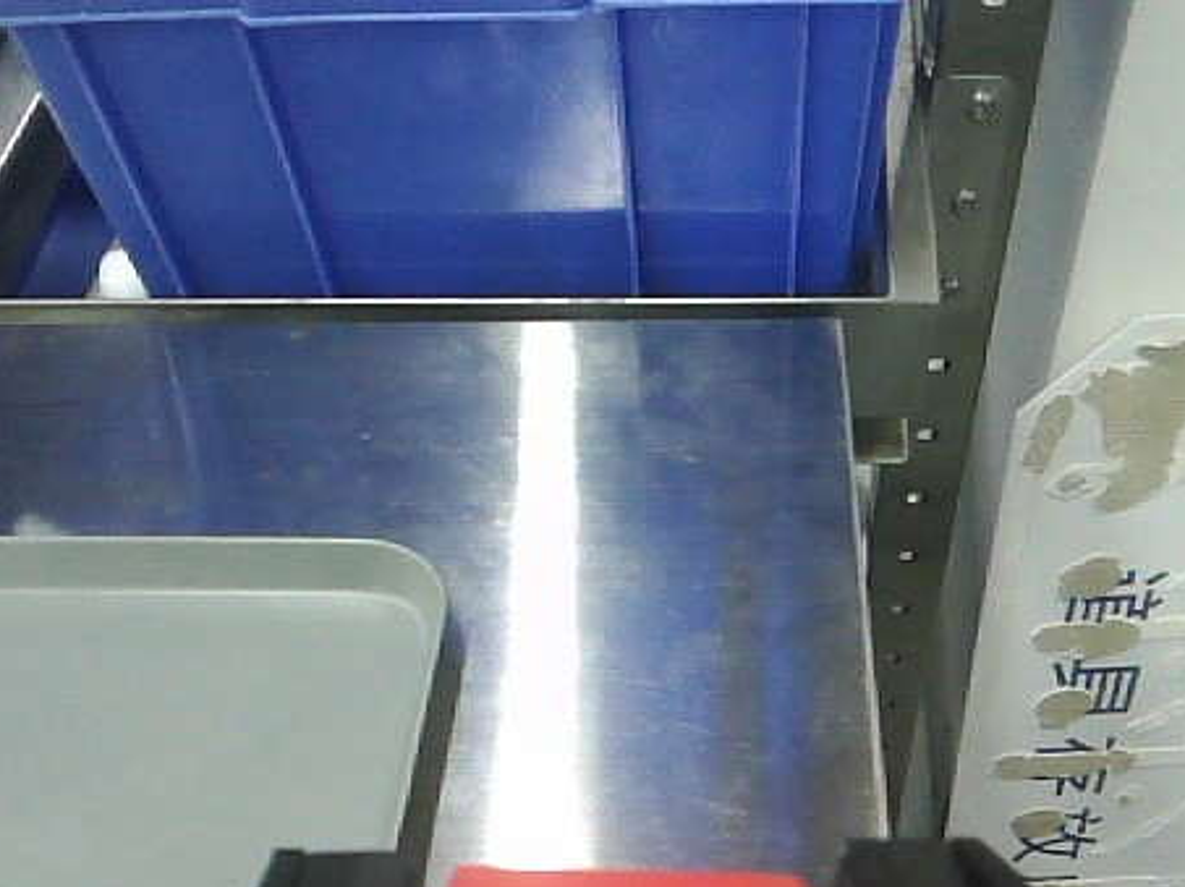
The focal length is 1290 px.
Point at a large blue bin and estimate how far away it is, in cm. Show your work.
Position in the image: (268, 145)
Opposite edges: (74, 147), (882, 147)
Span in the image = 882 - 74 = 808 px
Real span ≈ 30.4 cm
Depth = focal length × real span / span in the image = 1290 × 30.4 / 808 = 48.5 cm
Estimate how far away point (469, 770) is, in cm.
35.8
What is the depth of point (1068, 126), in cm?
78.0
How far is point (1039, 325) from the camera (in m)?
0.809
